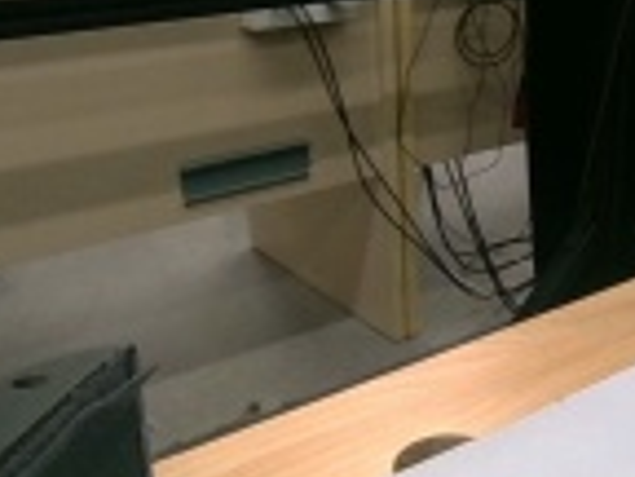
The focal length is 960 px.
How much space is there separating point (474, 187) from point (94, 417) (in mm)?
1845

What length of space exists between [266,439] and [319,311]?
147.5 centimetres

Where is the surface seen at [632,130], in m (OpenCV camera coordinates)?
(0.486, -0.168, 1.433)

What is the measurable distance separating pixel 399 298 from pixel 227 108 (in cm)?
50.5

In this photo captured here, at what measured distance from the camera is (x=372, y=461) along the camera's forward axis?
426mm

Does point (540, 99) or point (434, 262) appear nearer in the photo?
point (540, 99)

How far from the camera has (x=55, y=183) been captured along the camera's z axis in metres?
1.39

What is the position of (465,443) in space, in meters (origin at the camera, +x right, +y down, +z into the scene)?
(0.068, 0.095, 0.432)

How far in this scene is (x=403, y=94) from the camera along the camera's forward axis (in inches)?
64.61

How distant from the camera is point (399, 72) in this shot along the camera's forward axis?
160.8 centimetres

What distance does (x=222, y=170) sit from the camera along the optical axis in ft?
4.95

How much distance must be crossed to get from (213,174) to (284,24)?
0.25 m

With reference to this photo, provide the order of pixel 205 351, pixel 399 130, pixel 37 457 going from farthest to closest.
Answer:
pixel 205 351, pixel 399 130, pixel 37 457

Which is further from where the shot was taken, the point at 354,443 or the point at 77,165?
the point at 77,165

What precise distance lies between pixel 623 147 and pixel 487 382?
3.471 ft

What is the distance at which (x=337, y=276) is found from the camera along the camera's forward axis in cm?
194.3

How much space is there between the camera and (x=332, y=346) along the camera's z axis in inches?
70.22

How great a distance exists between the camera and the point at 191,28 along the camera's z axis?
4.600ft

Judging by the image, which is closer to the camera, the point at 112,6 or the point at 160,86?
the point at 112,6

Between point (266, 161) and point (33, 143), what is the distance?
345 millimetres

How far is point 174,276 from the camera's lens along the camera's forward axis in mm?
2109

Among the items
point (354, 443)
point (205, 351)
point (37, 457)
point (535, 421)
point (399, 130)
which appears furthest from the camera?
point (205, 351)

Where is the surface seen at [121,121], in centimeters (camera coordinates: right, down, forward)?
(-26.1, -15.8, 140.3)
